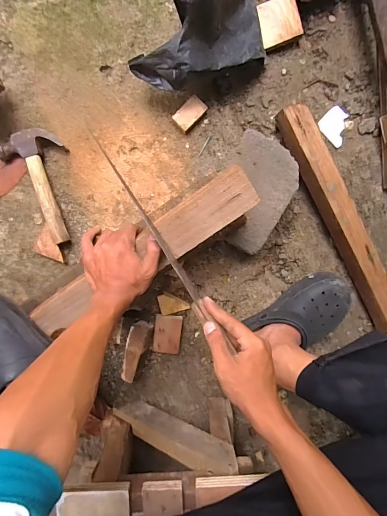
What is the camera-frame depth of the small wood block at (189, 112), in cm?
63.1
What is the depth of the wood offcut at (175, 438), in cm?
59.9
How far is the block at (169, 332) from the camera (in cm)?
69.9
